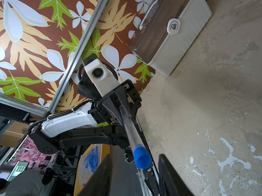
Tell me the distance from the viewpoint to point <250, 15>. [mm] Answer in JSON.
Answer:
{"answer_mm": 332}
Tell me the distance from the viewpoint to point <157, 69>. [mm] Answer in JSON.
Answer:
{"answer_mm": 514}
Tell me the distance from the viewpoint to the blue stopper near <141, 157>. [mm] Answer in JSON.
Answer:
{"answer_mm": 87}
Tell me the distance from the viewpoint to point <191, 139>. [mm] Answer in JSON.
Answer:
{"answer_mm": 335}
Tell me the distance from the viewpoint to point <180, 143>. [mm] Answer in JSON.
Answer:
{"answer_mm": 360}
